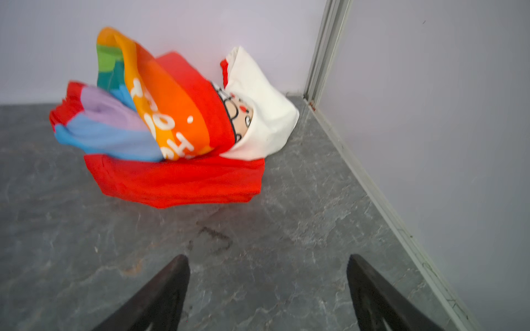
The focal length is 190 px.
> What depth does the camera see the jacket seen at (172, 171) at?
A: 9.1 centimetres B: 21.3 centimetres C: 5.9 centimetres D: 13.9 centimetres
B
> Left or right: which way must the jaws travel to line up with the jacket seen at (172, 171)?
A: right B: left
B
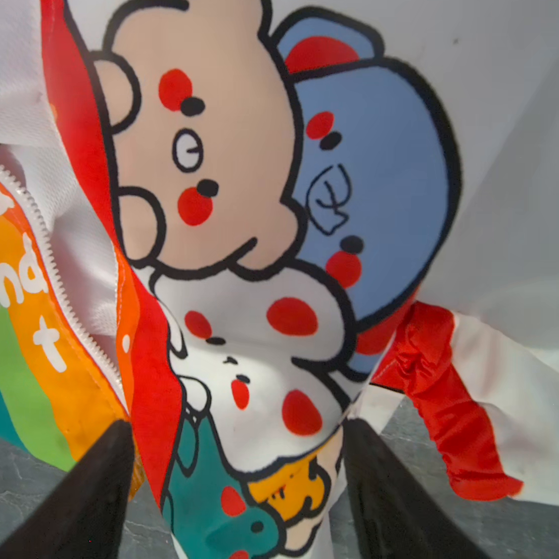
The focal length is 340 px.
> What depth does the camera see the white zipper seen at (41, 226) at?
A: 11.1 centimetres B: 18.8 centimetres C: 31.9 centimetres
B
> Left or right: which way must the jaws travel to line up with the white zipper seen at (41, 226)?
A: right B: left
B
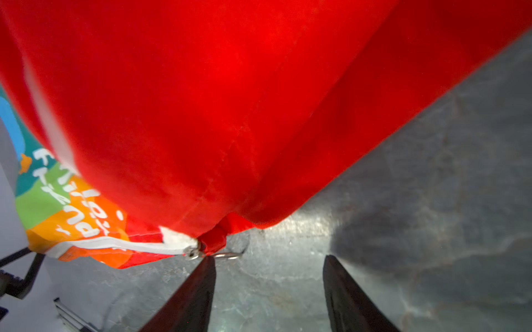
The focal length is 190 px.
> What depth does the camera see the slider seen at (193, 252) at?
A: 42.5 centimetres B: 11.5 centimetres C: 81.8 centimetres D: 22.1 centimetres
B
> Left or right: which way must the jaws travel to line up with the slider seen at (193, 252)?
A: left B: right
A
